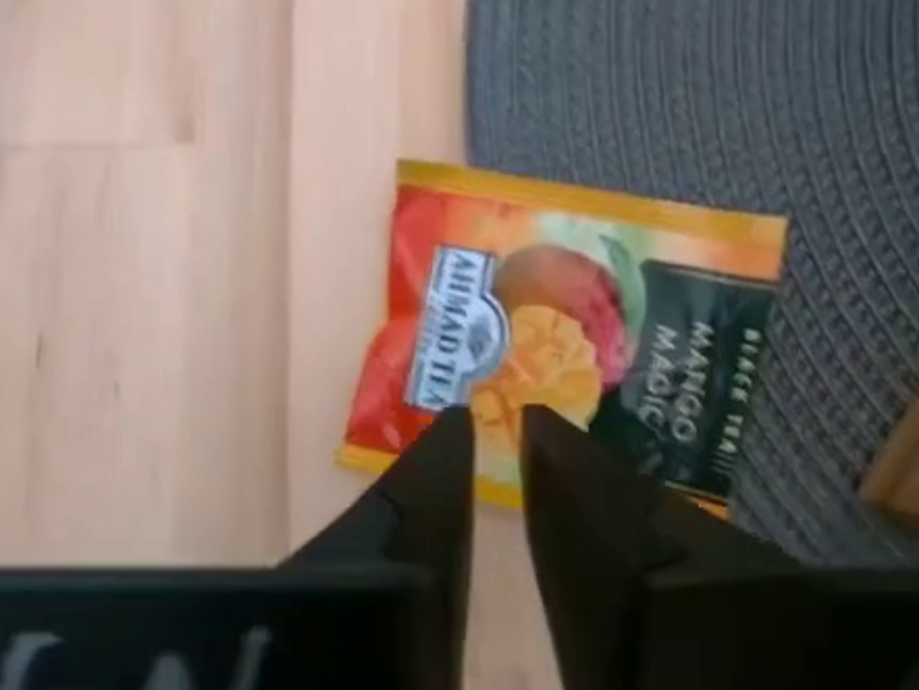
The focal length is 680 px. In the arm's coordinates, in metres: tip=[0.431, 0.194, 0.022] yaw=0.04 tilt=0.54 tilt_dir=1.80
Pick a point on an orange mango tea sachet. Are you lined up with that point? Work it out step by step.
Orange mango tea sachet: pixel (568, 337)
Where the gripper would land: (503, 440)
Offset right in the image ≈ 0.013 m
Offset up in the image ≈ 0.020 m
Image right, in the arm's axes = (cos(yaw), sin(yaw)) = (cos(0.04), sin(0.04)) = (0.999, 0.040)
Image up, in the arm's axes = (-sin(yaw), cos(yaw)) = (-0.040, 0.999)
Move = offset right * image right + offset up * image up = 0.013 * (0.999, 0.040) + 0.020 * (-0.040, 0.999) = (0.012, 0.021) m
New position = tip + move = (0.431, 0.194) + (0.012, 0.021) = (0.443, 0.215) m
Distance to move = sqrt(0.012^2 + 0.021^2) = 0.024 m
Lined up (within 0.02 m)? 0.024 >= 0.02, so no
